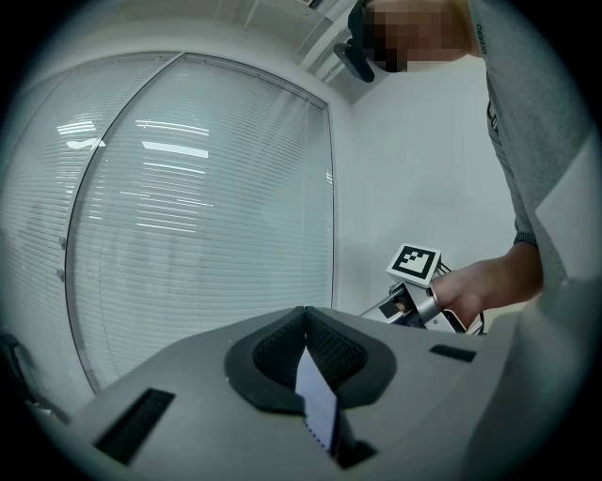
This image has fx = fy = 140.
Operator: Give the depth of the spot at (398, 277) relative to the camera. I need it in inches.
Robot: Around 6.5 in
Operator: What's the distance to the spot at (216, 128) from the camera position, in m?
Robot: Around 0.452 m
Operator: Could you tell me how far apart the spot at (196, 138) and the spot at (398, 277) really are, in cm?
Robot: Around 73.9 cm
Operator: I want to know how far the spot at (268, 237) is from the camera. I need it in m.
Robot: Around 0.529 m
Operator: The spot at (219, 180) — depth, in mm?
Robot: Around 453 mm
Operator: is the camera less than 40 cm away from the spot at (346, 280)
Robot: Nope
